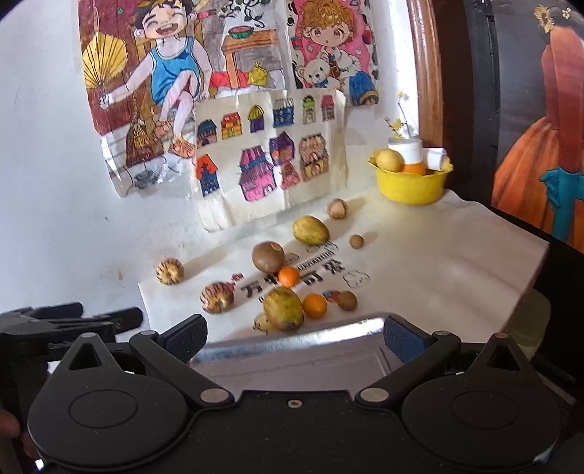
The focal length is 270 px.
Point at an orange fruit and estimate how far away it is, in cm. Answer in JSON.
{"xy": [315, 303], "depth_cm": 36.9}
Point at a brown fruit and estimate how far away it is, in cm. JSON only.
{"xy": [268, 257], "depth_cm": 45.3}
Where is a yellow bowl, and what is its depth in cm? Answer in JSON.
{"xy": [408, 188], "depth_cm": 56.8}
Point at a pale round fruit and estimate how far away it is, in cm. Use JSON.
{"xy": [388, 160], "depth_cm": 55.1}
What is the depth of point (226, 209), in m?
0.531
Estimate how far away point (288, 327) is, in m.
0.339
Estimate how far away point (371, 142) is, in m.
0.665
